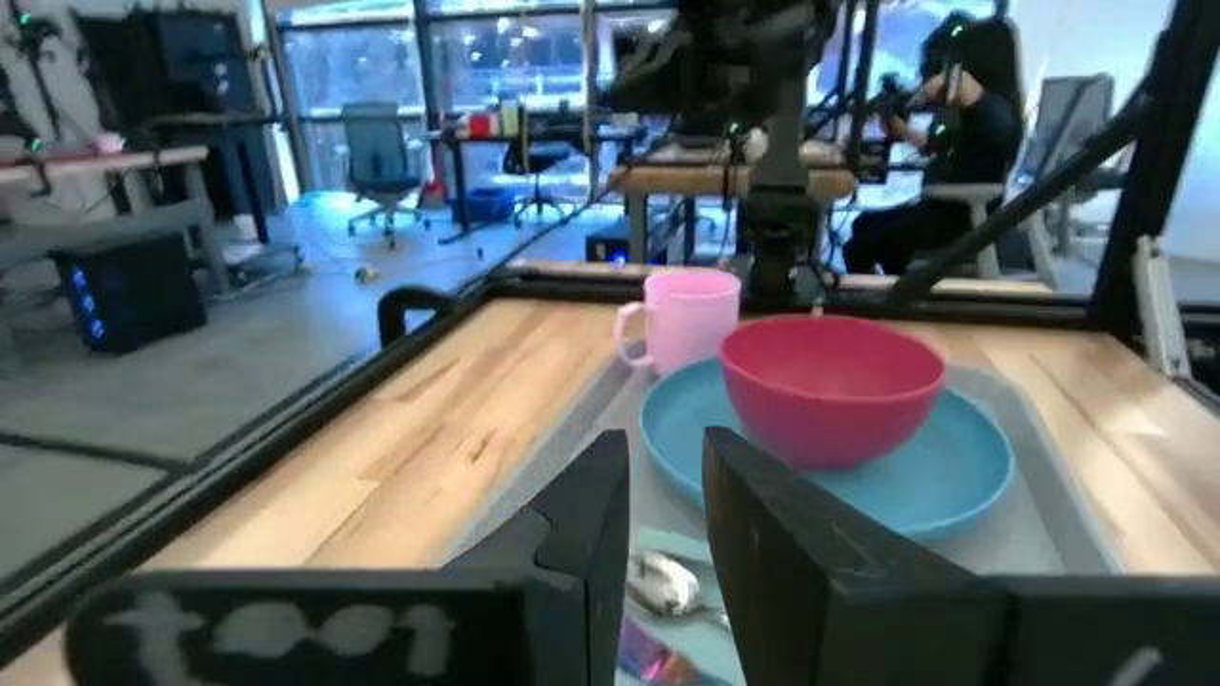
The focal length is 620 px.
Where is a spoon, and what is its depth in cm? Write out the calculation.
Pixel: (662, 584)
Endpoints: (675, 617), (681, 565)
Size in pixels = sqrt((681 - 675)**2 + (617 - 565)**2) = 52 px
Actual size ~ 2.9 cm
Depth = focal length * actual size / size in pixels = 620 * 2.9 / 52 = 34.6 cm
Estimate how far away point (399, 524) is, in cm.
40.9
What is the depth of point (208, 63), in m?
4.099
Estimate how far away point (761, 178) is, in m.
0.699
